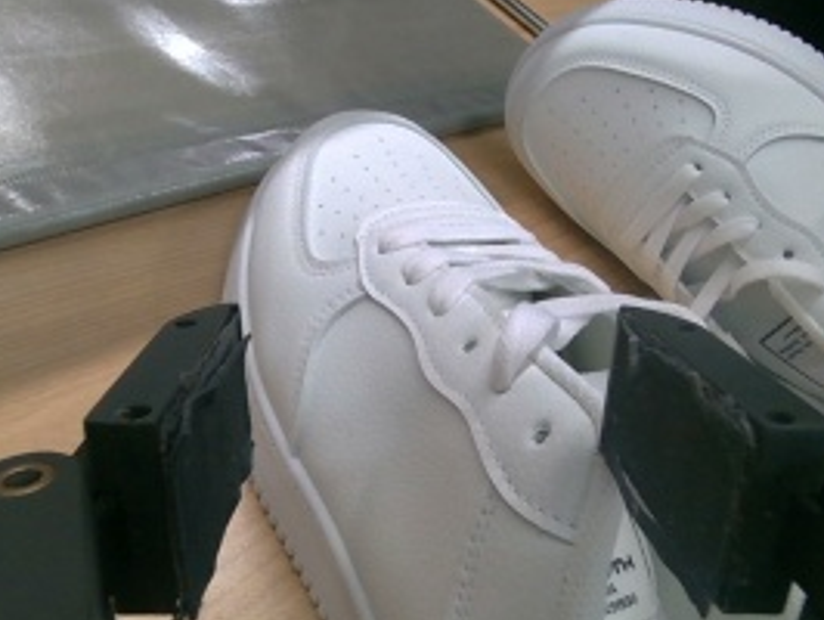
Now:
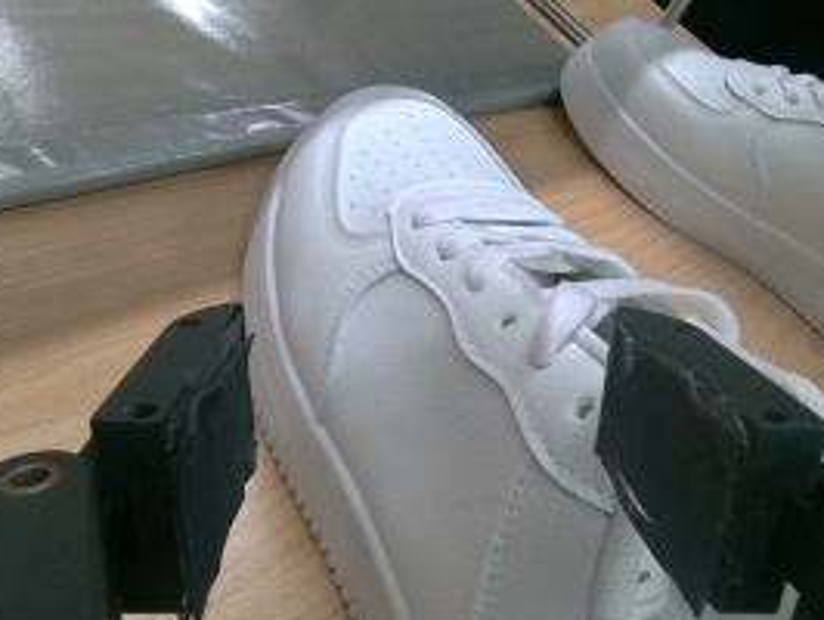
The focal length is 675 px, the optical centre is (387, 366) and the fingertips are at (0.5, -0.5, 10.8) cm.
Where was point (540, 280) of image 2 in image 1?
[508, 299]
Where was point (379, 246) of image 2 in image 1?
[346, 273]
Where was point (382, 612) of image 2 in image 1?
out of view
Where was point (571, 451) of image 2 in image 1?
[529, 478]
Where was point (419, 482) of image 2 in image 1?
[389, 513]
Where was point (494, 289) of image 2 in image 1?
[457, 313]
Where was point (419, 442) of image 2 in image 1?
[388, 472]
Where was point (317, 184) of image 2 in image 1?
[286, 213]
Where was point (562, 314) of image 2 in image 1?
[520, 337]
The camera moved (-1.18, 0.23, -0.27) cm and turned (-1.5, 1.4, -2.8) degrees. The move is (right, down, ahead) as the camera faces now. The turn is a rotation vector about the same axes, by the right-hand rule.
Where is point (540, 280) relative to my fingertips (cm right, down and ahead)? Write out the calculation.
In image 1: (508, 299)
Lens distortion: small
Without the rotation = (508, 299) rotated by (1.5, -1.4, 2.8) degrees = (495, 287)
Parallax in x = 495 - 540 = -45 px
Pixels from centre = 495 - 387 = 108 px
Depth = (focal length * move right - pixels from centre * move ahead) / parallax = (675 * (-1.18) - 108 * (-0.27)) / (-45) = (-796.5 - (-29.16)) / (-45) = -767.34 / (-45) = 17.1 cm
Right of the camera = (x - centre x) * depth / focal length = (540 - 387) * 17.1 / 675 = 3.9 cm
Down from the camera = (y - centre y) * depth / focal length = (280 - 366) * 17.1 / 675 = -2.2 cm
Offset = (right, down, depth) - fingertips = (3.9, -2.2, 17.1) - (0.5, -0.5, 10.8) = (3.4, -1.7, 6.3) cm
Would closing now pinch that exact spot? no
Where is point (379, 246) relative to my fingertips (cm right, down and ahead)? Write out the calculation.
In image 1: (346, 273)
Lens distortion: small
Without the rotation = (346, 273) rotated by (1.5, -1.4, 2.8) degrees = (334, 252)
Parallax in x = 334 - 379 = -45 px
Pixels from centre = 334 - 387 = -53 px
Depth = (focal length * move right - pixels from centre * move ahead) / parallax = (675 * (-1.18) - (-53) * (-0.27)) / (-45) = (-796.5 - 14.31) / (-45) = -810.81 / (-45) = 18.0 cm
Right of the camera = (x - centre x) * depth / focal length = (379 - 387) * 18.0 / 675 = -0.2 cm
Down from the camera = (y - centre y) * depth / focal length = (246 - 366) * 18.0 / 675 = -3.2 cm
Offset = (right, down, depth) - fingertips = (-0.2, -3.2, 18.0) - (0.5, -0.5, 10.8) = (-0.7, -2.7, 7.2) cm
Would closing now pinch that exact spot? no
